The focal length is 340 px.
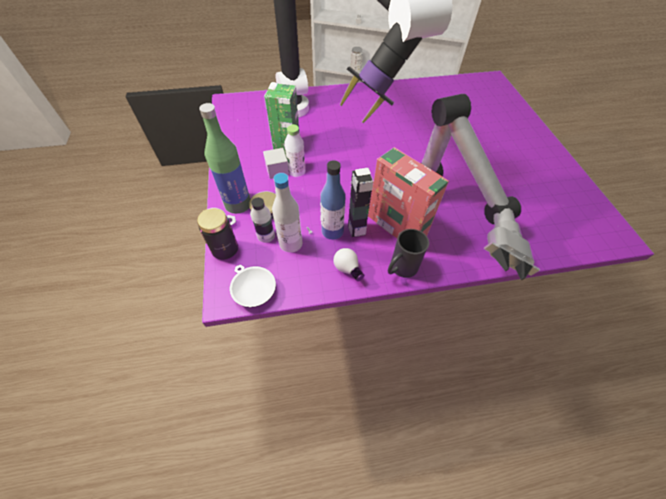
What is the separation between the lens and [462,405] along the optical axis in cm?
138.1

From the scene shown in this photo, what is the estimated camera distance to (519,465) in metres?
1.267

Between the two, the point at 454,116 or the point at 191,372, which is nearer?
the point at 454,116

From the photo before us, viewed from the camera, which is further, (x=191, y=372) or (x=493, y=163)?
(x=191, y=372)

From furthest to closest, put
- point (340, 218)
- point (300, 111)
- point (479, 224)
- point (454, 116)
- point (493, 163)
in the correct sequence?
1. point (300, 111)
2. point (493, 163)
3. point (479, 224)
4. point (340, 218)
5. point (454, 116)

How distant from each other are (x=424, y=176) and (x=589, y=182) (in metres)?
0.648

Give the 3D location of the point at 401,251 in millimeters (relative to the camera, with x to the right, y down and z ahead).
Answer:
(154, 5, 768)

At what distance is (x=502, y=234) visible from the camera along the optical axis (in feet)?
2.428

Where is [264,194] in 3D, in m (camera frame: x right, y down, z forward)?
(-0.190, -0.153, 0.946)

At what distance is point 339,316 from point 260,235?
826 millimetres

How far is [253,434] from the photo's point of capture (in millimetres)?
1313

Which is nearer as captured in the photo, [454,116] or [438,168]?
[454,116]

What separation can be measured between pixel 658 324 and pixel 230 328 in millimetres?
1972

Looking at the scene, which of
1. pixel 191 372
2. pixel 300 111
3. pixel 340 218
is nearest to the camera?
pixel 340 218

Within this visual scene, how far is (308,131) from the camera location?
1158mm

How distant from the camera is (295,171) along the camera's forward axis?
101.9 cm

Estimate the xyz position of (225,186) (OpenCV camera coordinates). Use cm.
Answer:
(-27.2, -15.8, 86.3)

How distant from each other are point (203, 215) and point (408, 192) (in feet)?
1.532

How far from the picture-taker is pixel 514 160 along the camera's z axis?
1.090m

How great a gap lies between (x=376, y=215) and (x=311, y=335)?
81.2cm

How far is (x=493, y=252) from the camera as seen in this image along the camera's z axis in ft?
2.401

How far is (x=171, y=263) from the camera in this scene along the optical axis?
1.744m

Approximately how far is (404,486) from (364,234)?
96.0 cm
